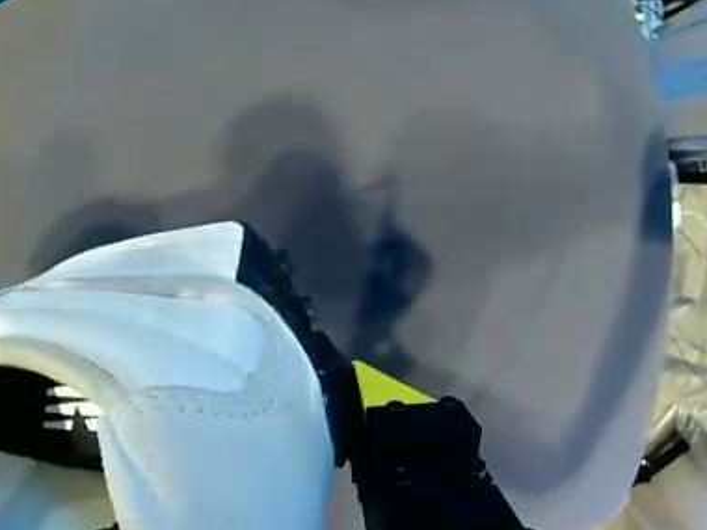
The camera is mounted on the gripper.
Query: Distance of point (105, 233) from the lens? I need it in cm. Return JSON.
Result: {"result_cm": 32}
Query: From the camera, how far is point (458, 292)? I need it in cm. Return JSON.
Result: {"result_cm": 38}
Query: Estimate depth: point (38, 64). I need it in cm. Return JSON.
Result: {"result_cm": 27}
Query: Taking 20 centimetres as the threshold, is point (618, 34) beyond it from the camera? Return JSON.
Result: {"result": true}
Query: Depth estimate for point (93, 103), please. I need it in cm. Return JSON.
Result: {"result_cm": 29}
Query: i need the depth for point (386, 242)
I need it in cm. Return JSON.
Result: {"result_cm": 36}
